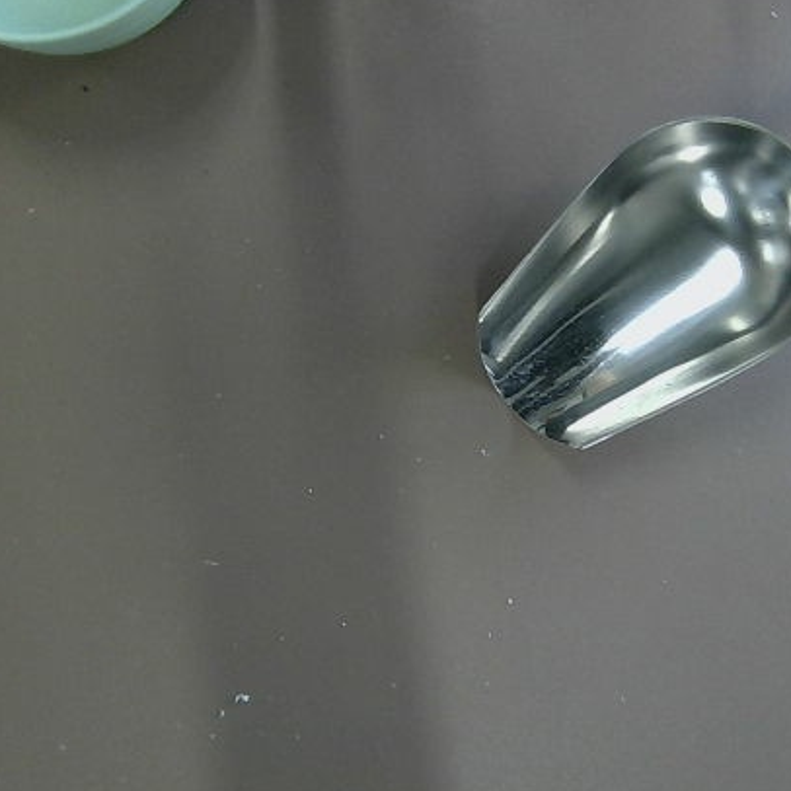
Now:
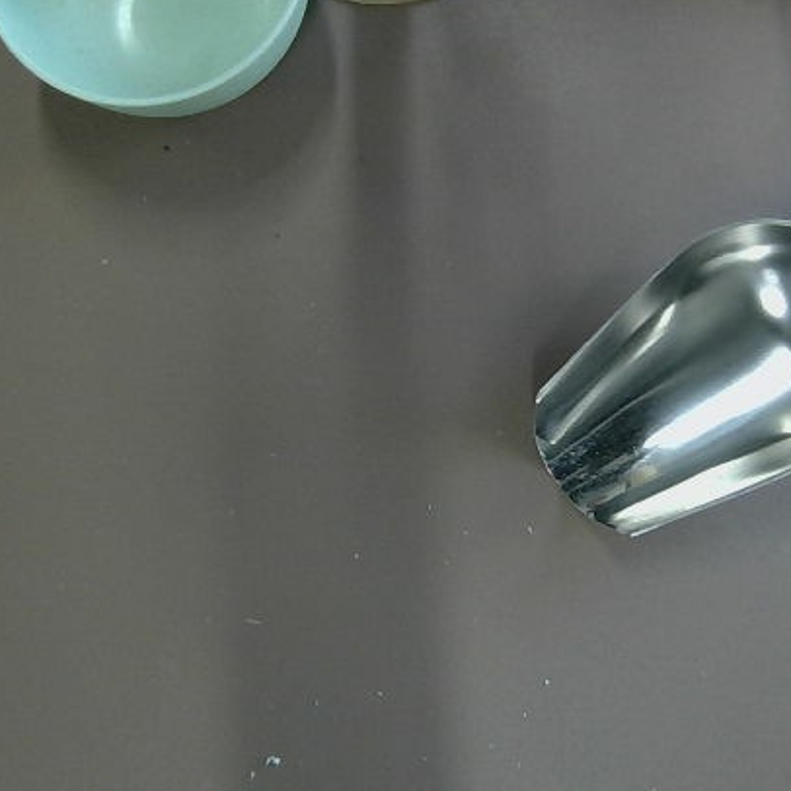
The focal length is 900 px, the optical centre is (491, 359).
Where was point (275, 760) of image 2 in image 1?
[244, 698]
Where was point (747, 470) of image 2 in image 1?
[695, 374]
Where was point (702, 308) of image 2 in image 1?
[642, 213]
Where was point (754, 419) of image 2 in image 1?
[702, 322]
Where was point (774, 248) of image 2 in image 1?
[711, 147]
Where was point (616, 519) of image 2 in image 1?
[569, 432]
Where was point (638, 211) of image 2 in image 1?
[574, 121]
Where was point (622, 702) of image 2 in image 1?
[586, 615]
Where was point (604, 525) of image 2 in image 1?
[556, 440]
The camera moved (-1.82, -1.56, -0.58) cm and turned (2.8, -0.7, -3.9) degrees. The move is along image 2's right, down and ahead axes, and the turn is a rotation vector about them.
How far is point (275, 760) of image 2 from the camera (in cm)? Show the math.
In image 1: (244, 698)
Lens distortion: small
Without the rotation = (244, 698) rotated by (-2.8, 0.7, 3.9) degrees = (227, 730)
Shift in x = 227 - 275 = -48 px
Pixels from centre = 227 - 491 = -264 px
Depth = (focal length · move right - pixels from centre · move ahead) / shift = (900 · (-1.82) - (-264) · (-0.58)) / (-48) = (-1638 - 153.12) / (-48) = -1791.12 / (-48) = 37.3 cm
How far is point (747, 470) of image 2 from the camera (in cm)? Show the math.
In image 1: (695, 374)
Lens distortion: small
Without the rotation = (695, 374) rotated by (-2.8, 0.7, 3.9) degrees = (704, 432)
Shift in x = 704 - 747 = -43 px
Pixels from centre = 704 - 491 = 213 px
Depth = (focal length · move right - pixels from centre · move ahead) / shift = (900 · (-1.82) - 213 · (-0.58)) / (-43) = (-1638 - (-123.54)) / (-43) = -1514.46 / (-43) = 35.2 cm
